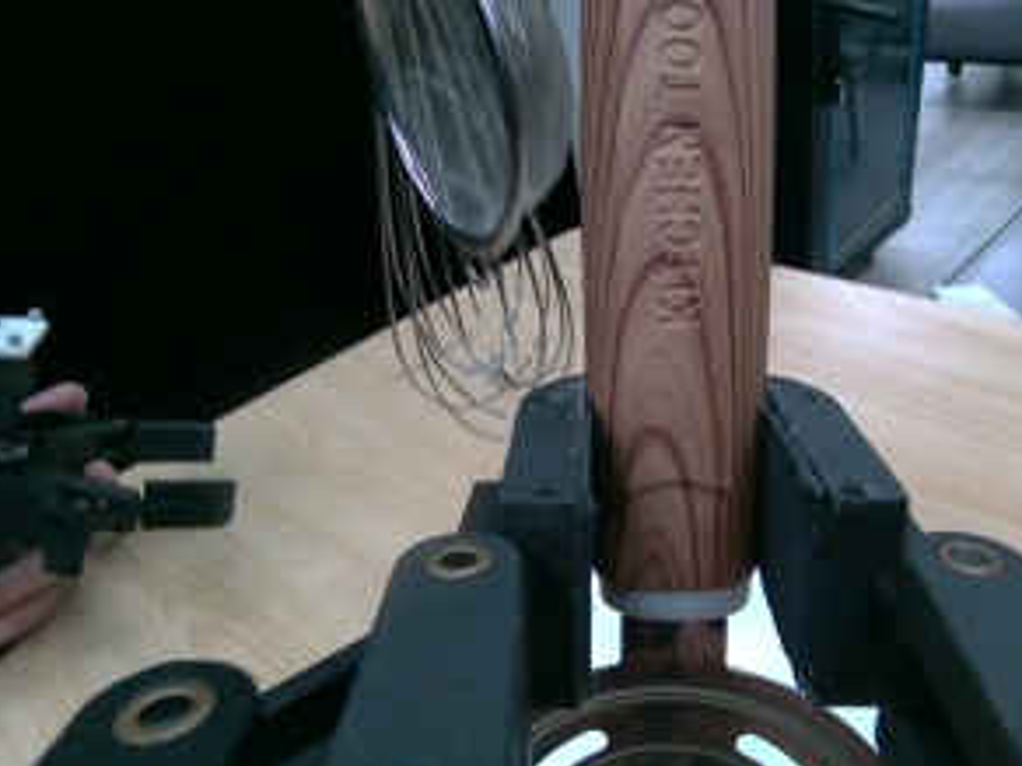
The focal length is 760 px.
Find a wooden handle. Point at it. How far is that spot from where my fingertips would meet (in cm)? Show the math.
Where the fingertips would meet: at (687, 463), depth ≈ 11.2 cm
Wooden handle: at (677, 54), depth ≈ 8.7 cm
Forward = object depth - fingertip depth = 8.7 - 11.2 = -2.5 cm
Right of the fingertips ≈ -0.3 cm
Down from the fingertips ≈ -4.8 cm
Straight-line distance = √(forward² + right² + down²) = √((-2.5)² + (-0.3)² + (-4.8)²) = 5.4 cm
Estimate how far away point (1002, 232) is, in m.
2.106
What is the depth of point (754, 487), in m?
0.096
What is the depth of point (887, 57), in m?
1.786
